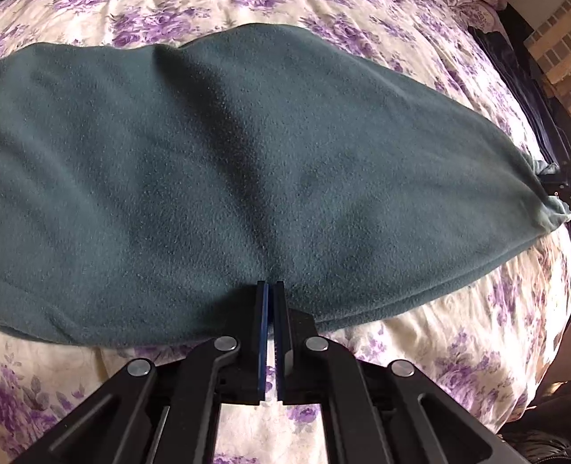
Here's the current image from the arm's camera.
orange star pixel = orange star not found
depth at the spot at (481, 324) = 142 millimetres
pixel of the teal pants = (204, 180)
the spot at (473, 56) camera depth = 323 millimetres
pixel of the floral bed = (470, 358)
